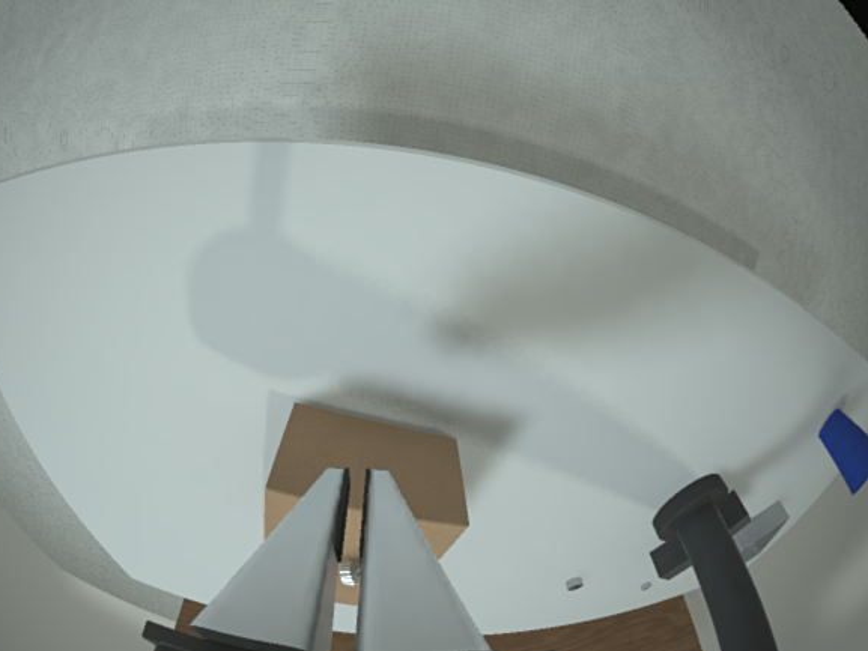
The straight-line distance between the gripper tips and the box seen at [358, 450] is 5.2 cm.
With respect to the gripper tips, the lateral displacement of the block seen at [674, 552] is 34.7 cm to the right.
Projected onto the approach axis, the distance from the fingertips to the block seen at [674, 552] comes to 4.9 cm.
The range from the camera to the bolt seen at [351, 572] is 16.3 cm.
